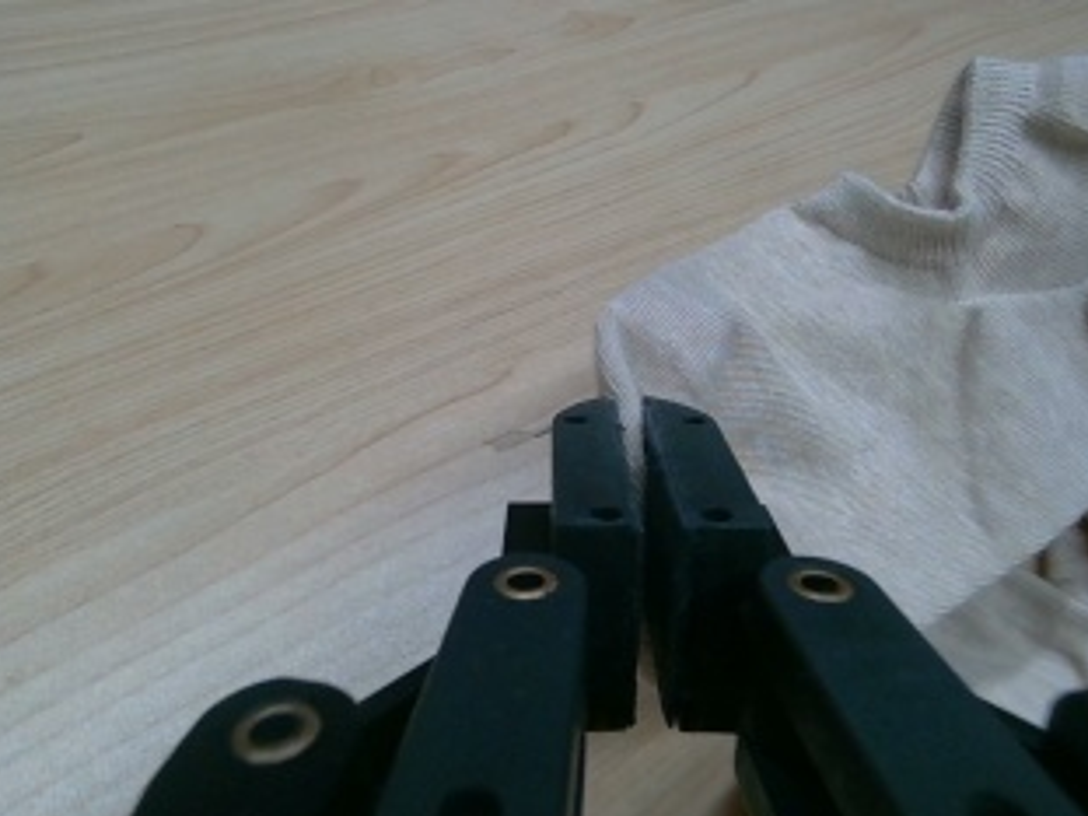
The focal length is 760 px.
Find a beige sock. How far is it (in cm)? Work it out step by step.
Pixel: (935, 341)
Edges: (872, 184), (1082, 507)
Apparent size = sqrt((1082 - 872)**2 + (507 - 184)**2) = 385 px
Real size ~ 7.4 cm
Depth = focal length * real size / apparent size = 760 * 7.4 / 385 = 14.6 cm
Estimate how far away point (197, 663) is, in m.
0.144
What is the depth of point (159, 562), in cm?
15.5
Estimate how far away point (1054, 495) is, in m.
0.127
